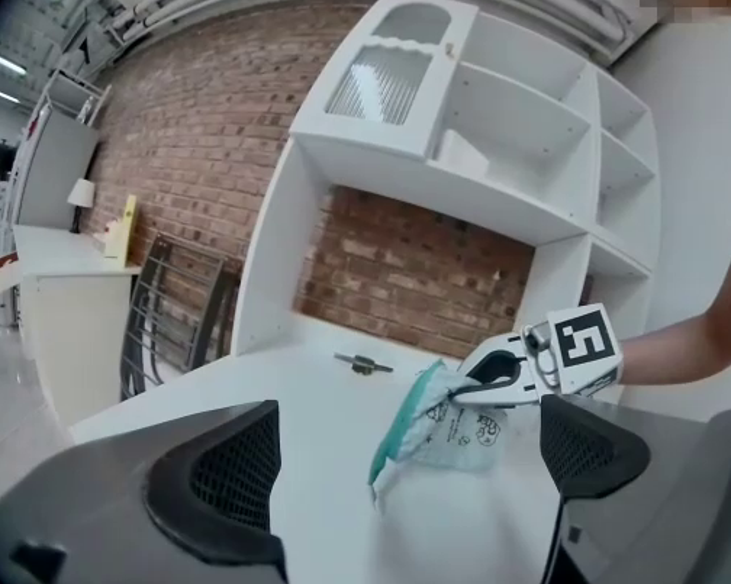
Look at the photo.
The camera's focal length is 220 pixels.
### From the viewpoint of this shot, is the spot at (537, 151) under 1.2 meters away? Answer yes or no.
Yes.

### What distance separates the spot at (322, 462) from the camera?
0.263 meters.

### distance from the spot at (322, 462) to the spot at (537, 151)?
0.968 meters.

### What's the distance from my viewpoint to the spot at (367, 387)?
0.509 meters.

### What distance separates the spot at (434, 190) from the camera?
0.489 meters.

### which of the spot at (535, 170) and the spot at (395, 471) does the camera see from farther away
The spot at (535, 170).

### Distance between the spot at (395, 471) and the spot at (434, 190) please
0.565 meters.

